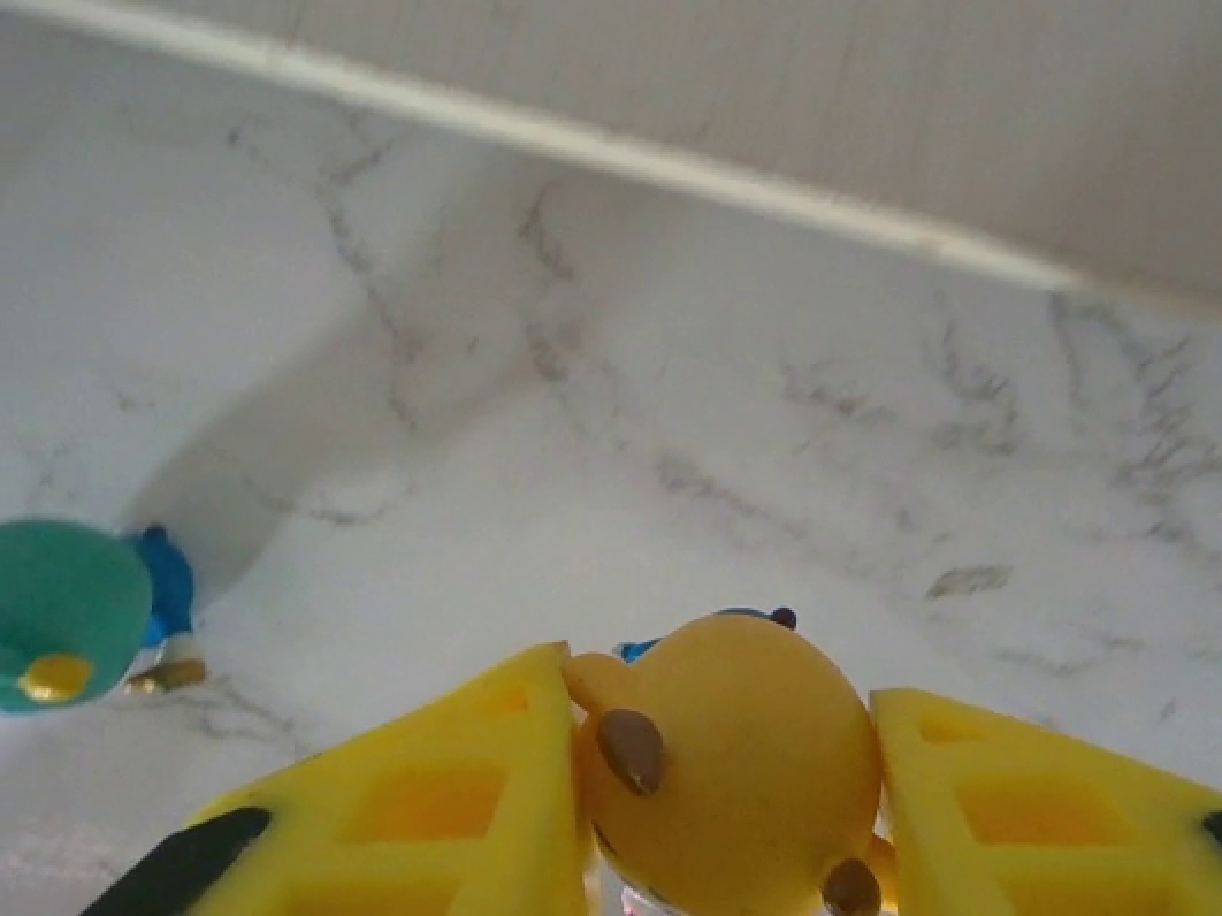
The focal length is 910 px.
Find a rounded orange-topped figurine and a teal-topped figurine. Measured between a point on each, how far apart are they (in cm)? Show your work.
Rounded orange-topped figurine: at (728, 749), depth ≈ 7.7 cm
Teal-topped figurine: at (88, 594), depth ≈ 12.9 cm
Offset in the image plane ≈ 9.3 cm
Depth offset = 12.9 − 7.7 = 5.2 cm
Distance = √(offset in the image plane² + depth offset²) = √(9.3² + 5.2²) = 10.7 cm
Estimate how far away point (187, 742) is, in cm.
16.0
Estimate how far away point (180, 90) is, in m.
0.162
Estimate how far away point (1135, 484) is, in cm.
17.7
